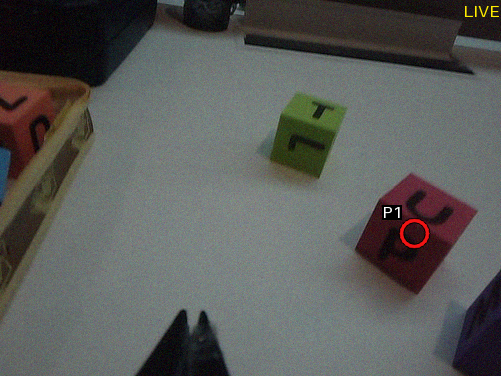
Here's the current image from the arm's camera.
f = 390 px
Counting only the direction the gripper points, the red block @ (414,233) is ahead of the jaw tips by 14.1 centimeters.
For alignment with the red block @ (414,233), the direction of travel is right.
